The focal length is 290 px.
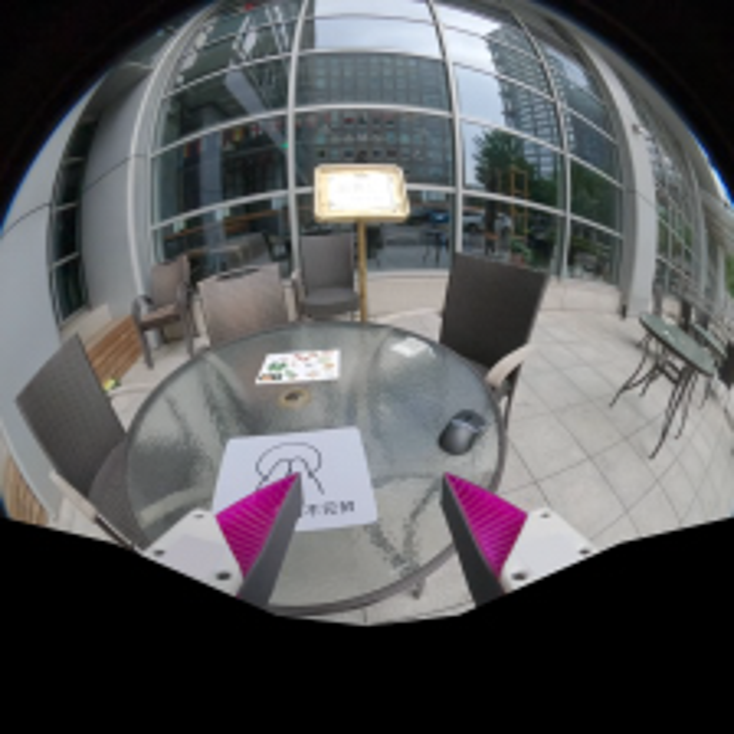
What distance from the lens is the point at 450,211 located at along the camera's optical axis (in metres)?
2.847

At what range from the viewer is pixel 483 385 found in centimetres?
65.1

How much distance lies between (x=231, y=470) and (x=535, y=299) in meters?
1.253

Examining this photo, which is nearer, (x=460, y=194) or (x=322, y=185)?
(x=322, y=185)

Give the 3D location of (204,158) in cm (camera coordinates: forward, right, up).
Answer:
(219.0, -187.4, 238.4)

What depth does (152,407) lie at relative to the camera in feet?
1.972

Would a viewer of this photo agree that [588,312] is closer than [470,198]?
No

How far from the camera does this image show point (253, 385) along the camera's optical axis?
2.262 feet

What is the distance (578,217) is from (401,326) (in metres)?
3.124

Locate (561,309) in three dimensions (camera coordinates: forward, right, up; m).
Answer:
(3.320, 2.753, 0.799)

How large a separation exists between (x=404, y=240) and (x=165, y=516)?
3290 mm

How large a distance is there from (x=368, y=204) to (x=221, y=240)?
2.445 meters

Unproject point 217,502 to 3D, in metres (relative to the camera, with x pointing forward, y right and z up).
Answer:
(0.387, -0.248, -0.227)

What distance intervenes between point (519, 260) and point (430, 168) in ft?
5.363

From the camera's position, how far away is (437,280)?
3.139 meters

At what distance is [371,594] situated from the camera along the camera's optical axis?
273 millimetres

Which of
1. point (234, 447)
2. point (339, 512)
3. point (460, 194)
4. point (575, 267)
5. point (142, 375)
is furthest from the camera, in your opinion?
point (575, 267)

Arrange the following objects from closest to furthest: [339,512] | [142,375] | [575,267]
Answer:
1. [339,512]
2. [142,375]
3. [575,267]

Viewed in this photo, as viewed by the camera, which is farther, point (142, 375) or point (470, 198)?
point (470, 198)

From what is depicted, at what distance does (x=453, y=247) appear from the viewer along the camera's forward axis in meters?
2.978

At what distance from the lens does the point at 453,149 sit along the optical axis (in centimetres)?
237.1

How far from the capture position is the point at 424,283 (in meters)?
3.143

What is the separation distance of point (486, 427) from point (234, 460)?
1.611ft
